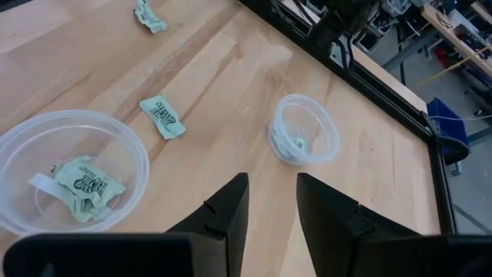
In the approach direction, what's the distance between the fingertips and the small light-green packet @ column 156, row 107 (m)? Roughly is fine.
0.20 m
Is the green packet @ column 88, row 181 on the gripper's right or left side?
left
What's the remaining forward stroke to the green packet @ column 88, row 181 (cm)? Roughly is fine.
10 cm
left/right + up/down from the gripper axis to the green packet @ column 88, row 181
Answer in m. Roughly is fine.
left by 0.16 m; down by 0.06 m
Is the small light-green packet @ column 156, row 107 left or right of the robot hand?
left
